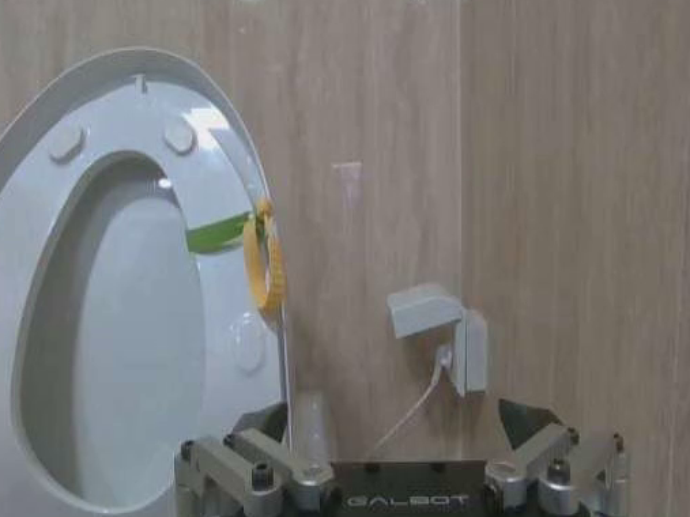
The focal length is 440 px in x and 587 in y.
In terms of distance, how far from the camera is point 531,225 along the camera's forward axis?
0.53m

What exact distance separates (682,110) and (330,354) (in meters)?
0.59

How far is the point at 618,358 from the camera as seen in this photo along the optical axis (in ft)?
1.18

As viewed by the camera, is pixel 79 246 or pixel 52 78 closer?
pixel 79 246

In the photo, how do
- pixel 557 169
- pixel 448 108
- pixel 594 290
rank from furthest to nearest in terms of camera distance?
pixel 448 108
pixel 557 169
pixel 594 290

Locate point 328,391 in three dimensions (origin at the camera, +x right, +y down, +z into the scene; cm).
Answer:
(-2.6, 17.8, 78.9)

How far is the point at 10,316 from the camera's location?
505mm

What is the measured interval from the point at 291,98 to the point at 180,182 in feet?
1.09

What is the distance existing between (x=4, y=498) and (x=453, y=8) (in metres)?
0.81

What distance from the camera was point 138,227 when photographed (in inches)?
21.68

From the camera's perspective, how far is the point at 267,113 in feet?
2.60

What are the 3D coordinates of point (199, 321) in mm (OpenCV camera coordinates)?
(-173, 57, 544)

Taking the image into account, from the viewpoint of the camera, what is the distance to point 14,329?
50.2cm

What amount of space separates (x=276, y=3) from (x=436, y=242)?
0.42 meters

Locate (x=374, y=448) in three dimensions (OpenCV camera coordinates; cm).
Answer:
(5.7, 25.5, 78.1)

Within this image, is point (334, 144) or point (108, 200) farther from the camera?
point (334, 144)

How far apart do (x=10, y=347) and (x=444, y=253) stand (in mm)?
609

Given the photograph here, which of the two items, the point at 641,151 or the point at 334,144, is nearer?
the point at 641,151

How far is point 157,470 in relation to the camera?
1.758ft

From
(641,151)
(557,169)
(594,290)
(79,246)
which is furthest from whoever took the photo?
(79,246)

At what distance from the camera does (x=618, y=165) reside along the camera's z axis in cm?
36.9

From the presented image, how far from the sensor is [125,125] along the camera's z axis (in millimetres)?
538

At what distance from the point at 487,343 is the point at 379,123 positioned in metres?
0.34
